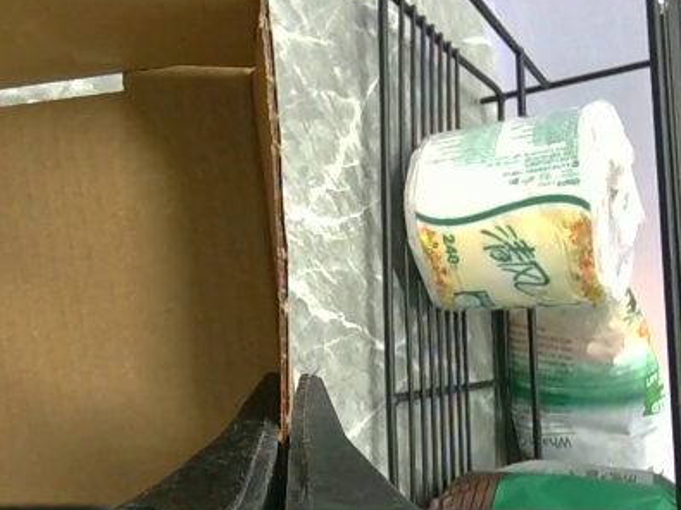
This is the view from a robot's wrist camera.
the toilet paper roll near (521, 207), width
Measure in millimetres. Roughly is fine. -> Approximately 127mm.
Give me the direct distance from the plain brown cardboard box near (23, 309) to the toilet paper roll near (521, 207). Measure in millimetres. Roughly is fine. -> Approximately 234mm.
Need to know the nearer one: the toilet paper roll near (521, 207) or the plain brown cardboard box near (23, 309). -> The plain brown cardboard box.
